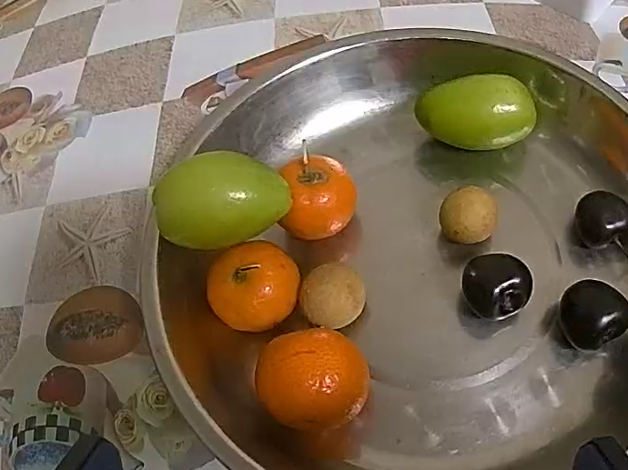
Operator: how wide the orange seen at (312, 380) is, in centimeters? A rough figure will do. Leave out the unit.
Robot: 4
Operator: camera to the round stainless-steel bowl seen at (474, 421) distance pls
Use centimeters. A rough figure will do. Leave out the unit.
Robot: 21
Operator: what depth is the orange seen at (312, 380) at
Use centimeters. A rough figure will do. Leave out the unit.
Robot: 19
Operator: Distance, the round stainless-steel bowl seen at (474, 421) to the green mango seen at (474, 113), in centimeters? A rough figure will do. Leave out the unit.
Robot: 13
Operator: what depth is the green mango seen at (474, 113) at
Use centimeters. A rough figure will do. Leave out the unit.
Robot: 24
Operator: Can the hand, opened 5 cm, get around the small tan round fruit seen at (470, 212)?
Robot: Yes.
